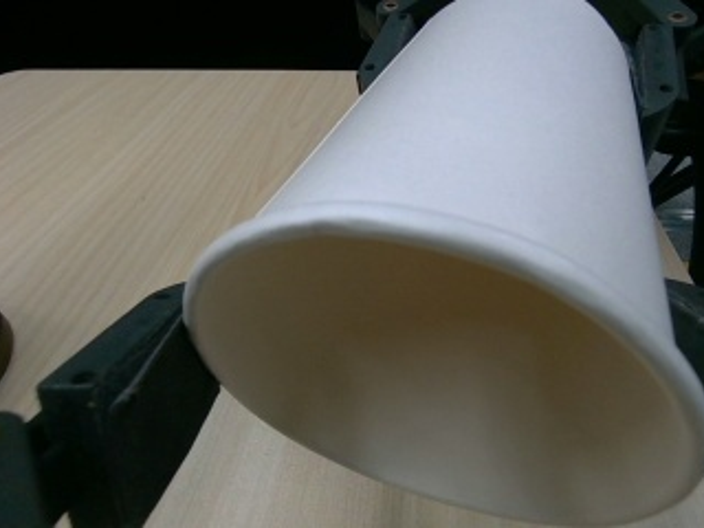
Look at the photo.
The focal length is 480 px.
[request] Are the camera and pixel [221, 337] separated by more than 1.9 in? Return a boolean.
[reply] True
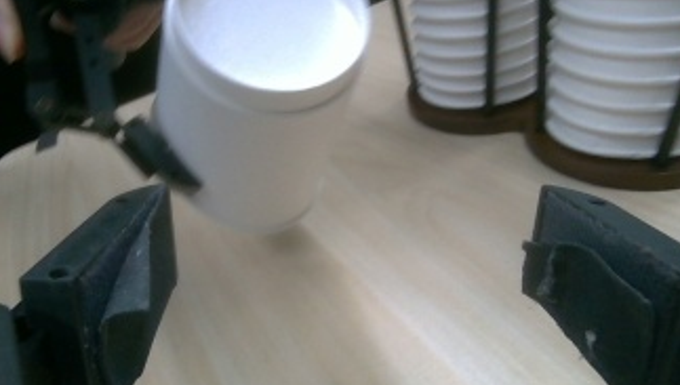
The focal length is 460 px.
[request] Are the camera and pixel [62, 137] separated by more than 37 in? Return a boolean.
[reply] False
